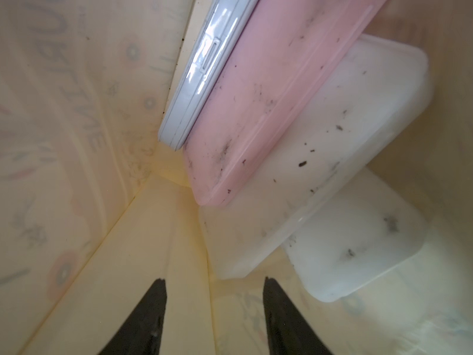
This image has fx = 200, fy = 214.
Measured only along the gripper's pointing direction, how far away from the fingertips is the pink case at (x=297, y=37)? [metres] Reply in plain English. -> 0.088 metres more.
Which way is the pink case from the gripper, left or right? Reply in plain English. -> Right, no doubt.
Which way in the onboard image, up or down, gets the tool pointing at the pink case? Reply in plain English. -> Head up to aim at the pink case.
